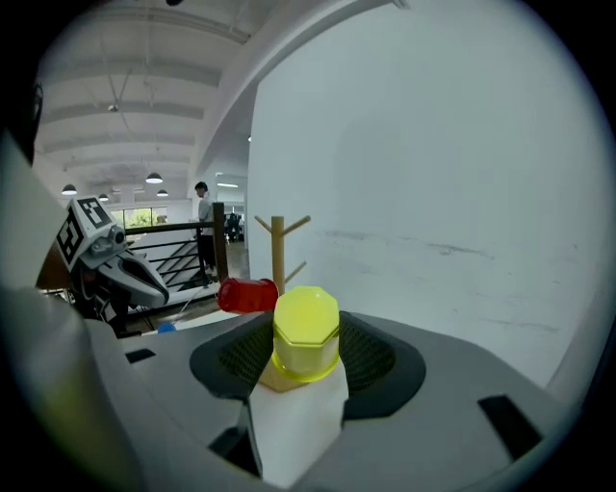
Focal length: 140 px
Does the camera see the surface at x=291, y=295 from a shorter distance than the surface at x=344, y=308? Write 1 for yes and 0 for no.
=> 1
What's the z-distance of the surface at x=232, y=210 from the camera? In centimetres, please. Tell me briefly.
=> Approximately 440.6cm.
What's the depth of the surface at x=432, y=320 in this frame? In centimetres, please. Answer in a sentence.
=> I'd say 28.4cm.
